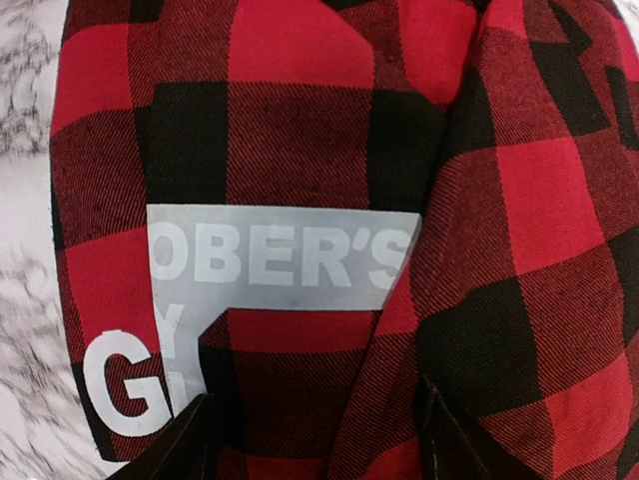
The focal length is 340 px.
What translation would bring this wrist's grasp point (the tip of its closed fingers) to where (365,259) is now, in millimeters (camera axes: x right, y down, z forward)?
(14, -46, 2)

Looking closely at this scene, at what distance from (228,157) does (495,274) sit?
0.279 ft

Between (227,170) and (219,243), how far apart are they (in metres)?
0.020

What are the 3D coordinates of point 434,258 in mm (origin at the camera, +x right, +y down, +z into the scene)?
(35, 6, 94)

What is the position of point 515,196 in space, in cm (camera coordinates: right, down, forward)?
(6.4, -1.3, 9.5)

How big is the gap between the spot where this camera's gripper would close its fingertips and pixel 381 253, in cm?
5.1

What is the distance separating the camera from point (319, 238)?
0.310 ft

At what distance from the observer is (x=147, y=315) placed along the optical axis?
3.58 inches

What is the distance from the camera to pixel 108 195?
92 millimetres

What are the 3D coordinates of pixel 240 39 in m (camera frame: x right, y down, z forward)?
(-0.022, -0.061, 0.093)

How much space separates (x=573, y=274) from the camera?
0.307 feet

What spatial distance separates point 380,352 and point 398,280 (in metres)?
0.021

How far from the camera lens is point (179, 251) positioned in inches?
3.61

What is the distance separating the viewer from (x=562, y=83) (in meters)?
0.100

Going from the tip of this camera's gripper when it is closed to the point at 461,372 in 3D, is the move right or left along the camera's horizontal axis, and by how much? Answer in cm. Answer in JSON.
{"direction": "right", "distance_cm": 4.4}

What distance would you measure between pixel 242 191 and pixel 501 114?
8.5cm

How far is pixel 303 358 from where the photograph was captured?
0.092 m

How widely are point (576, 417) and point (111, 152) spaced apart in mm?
184

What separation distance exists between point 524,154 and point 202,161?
100 mm

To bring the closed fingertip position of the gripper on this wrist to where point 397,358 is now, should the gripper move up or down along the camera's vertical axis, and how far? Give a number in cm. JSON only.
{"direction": "up", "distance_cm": 1.7}

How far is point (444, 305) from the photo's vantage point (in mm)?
93

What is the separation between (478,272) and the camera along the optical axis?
0.305 ft
